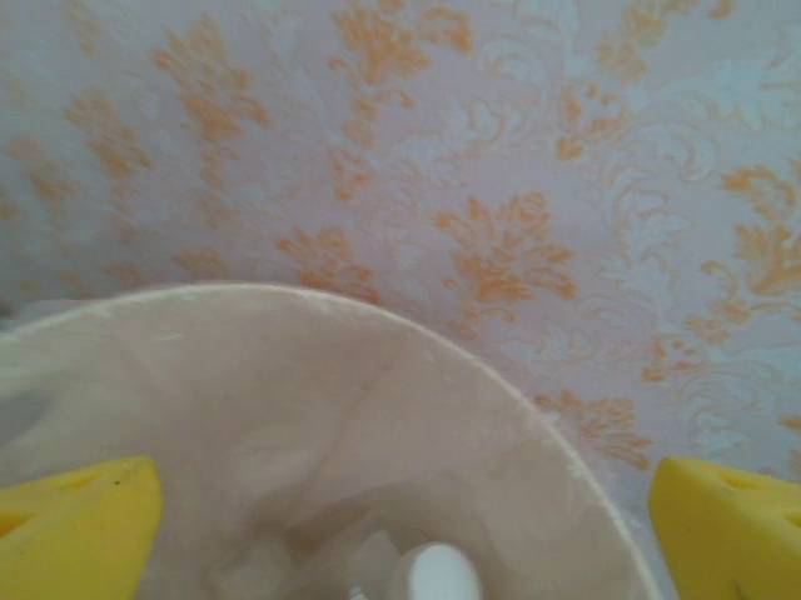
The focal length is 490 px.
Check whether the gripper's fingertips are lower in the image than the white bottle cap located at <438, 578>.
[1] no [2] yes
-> 1
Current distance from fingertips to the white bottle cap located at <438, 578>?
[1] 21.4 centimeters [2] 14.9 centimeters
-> 2
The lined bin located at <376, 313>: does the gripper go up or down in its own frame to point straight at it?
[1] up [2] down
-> 2
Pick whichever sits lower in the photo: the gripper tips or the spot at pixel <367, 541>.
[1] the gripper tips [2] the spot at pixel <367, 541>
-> 2
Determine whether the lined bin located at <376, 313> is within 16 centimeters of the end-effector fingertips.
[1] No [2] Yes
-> 2
